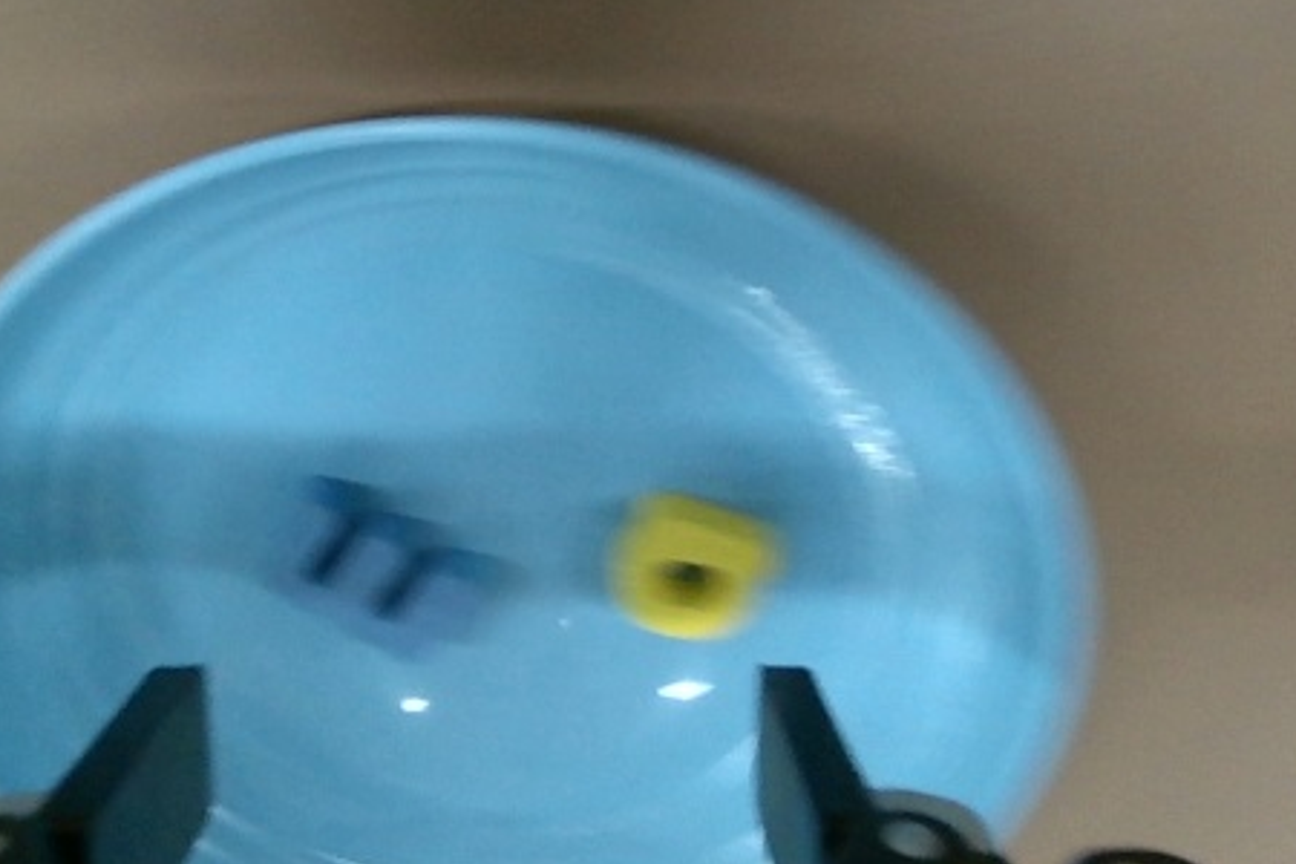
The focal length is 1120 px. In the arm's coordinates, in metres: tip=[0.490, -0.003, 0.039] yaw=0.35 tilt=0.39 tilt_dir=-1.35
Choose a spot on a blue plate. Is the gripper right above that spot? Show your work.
Blue plate: at (197, 332)
Spot straight below the gripper: (506, 523)
Offset right in the image ≈ -0.050 m
Offset up in the image ≈ 0.039 m
Image right, in the arm's axes = (cos(yaw), sin(yaw)) = (cos(0.35), sin(0.35)) = (0.939, 0.343)
Image up, in the arm's axes = (-sin(yaw), cos(yaw)) = (-0.343, 0.939)
Move = offset right × image right + offset up × image up = -0.050 × (0.939, 0.343) + 0.039 × (-0.343, 0.939) = (-0.060, 0.019) m
New position = tip + move = (0.490, -0.003) + (-0.060, 0.019) = (0.430, 0.016) m
Length of the move = √((-0.060)² + 0.019²) = 0.063 m
Lined up (within 0.02 m)? 0.063 ≥ 0.02, so no
